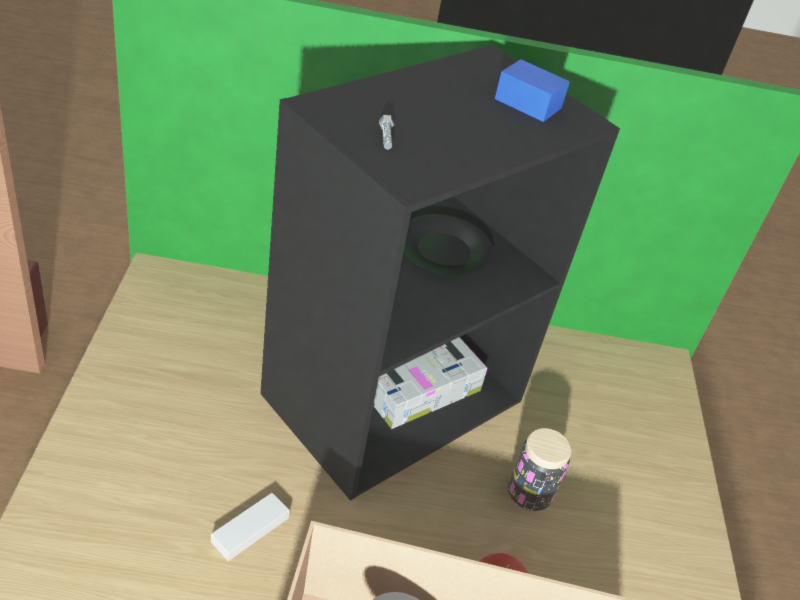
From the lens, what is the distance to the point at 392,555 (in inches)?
44.21

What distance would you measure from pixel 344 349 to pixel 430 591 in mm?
336

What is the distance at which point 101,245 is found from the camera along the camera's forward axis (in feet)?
9.745

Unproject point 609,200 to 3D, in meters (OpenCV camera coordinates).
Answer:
(0.354, -0.168, 1.506)

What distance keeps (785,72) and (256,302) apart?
4.127m

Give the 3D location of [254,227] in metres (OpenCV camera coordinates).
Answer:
(-0.264, -0.132, 1.617)

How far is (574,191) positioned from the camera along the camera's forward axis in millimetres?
1269

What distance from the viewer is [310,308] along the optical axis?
1.233m

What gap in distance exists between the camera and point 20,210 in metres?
3.040

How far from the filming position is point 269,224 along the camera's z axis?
1.609 meters

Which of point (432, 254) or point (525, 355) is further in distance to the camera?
point (525, 355)

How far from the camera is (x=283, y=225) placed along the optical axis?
47.69 inches

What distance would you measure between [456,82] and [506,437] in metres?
0.601

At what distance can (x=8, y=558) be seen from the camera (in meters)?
1.198

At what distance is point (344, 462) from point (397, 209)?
1.566 ft

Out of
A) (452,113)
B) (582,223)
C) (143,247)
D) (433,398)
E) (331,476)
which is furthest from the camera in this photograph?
(143,247)

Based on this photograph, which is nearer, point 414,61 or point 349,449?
point 349,449
